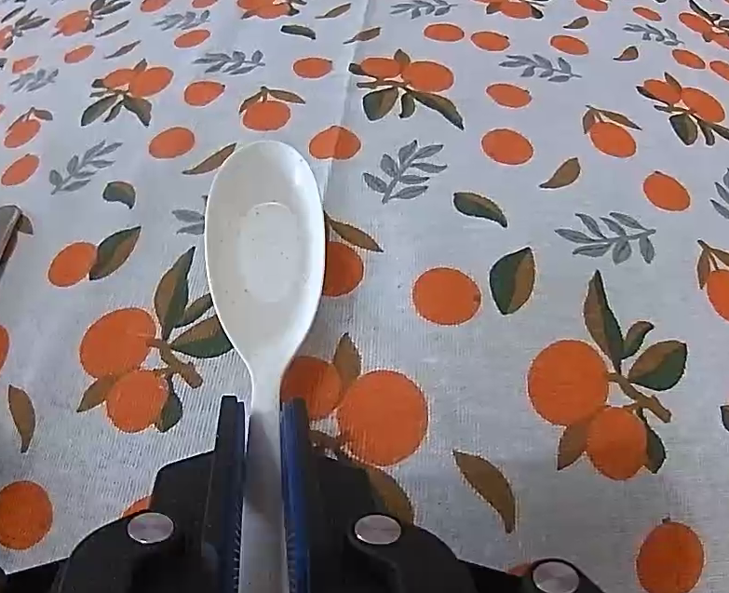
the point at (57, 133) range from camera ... 242 mm
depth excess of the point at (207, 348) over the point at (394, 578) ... 96 mm
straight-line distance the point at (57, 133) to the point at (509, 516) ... 253 mm
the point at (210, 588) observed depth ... 70 mm
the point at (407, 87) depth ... 246 mm
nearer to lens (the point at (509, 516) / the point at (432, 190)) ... the point at (509, 516)
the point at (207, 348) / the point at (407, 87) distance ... 150 mm
